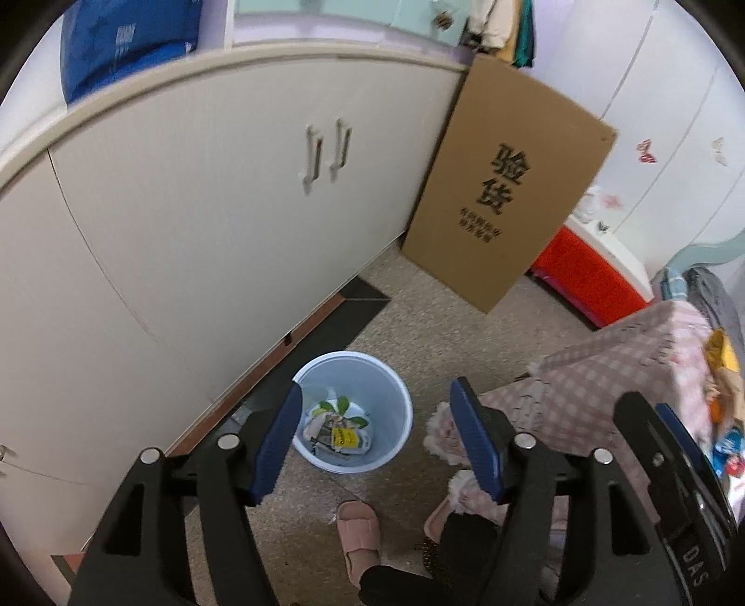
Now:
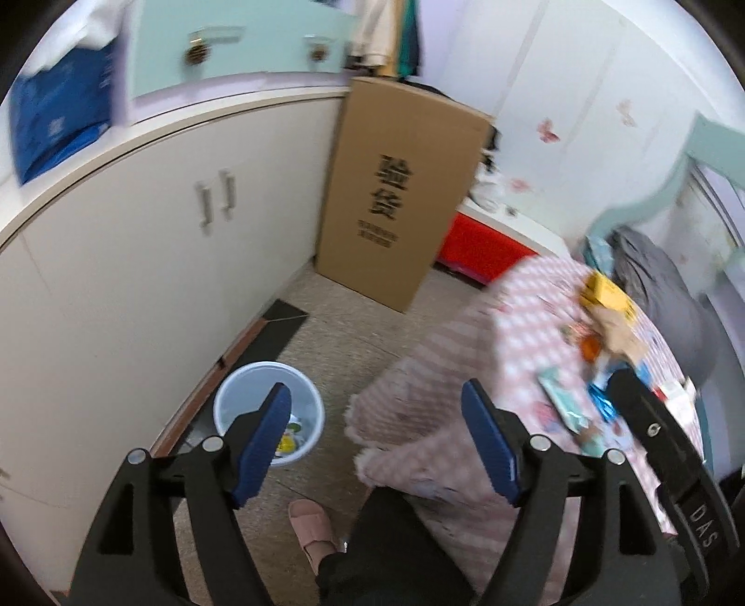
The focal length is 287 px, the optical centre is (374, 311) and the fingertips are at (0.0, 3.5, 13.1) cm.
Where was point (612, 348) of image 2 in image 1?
[736, 414]
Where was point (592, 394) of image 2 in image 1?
[712, 455]
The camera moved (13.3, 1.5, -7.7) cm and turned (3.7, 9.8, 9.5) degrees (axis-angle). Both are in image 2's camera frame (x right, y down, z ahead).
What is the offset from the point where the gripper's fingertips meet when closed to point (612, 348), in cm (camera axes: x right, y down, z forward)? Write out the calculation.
Match in image 1: (736, 414)
Lens distortion: too large to triangulate
Depth: about 21.7 cm
Right of the camera: about 24.4 cm
Down from the camera: about 3.8 cm
From the fingertips = (right, down, depth) - fingertips = (24.4, 3.8, 21.7) - (0.0, 3.5, 13.1) = (24.4, 0.3, 8.6) cm
Is that point where the fingertips would close? no
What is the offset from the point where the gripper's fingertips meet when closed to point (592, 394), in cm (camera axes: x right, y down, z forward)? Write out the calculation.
Match in image 1: (712, 455)
Lens distortion: too large to triangulate
Depth: about 22.3 cm
Right of the camera: about 22.3 cm
Down from the camera: about 8.6 cm
From the fingertips = (right, down, depth) - fingertips = (22.3, 8.6, 22.3) - (0.0, 3.5, 13.1) = (22.3, 5.1, 9.2) cm
Is that point where the fingertips would close? no
